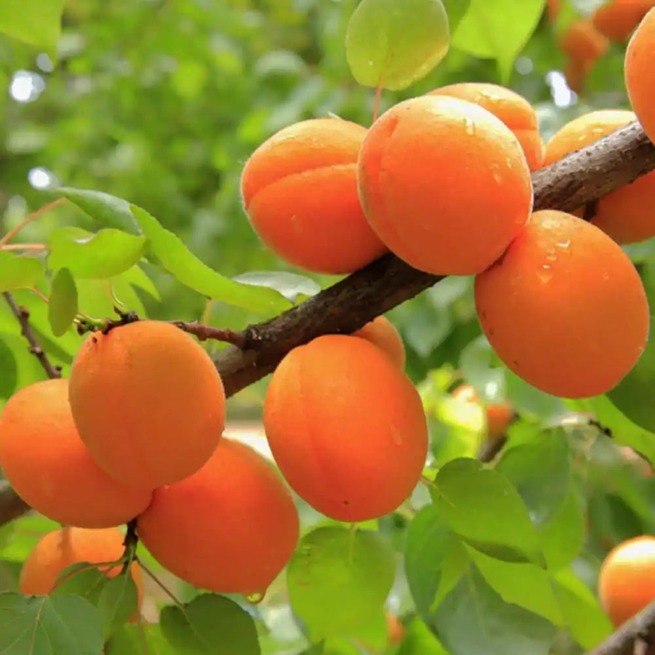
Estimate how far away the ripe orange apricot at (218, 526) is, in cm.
70.2
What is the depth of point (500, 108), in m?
0.71
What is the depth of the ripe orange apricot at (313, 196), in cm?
69.3
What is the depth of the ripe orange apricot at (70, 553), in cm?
74.6
